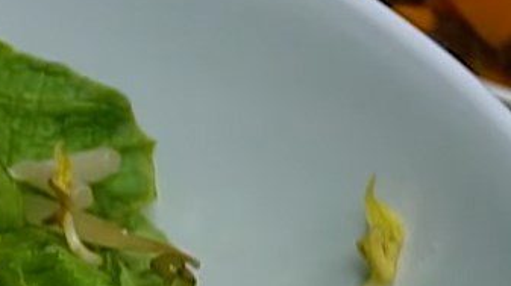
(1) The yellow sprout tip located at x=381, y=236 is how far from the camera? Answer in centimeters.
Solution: 40.4cm
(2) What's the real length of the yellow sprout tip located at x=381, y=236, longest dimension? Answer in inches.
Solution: 0.6in
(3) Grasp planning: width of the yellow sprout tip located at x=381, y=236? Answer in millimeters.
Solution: 7mm
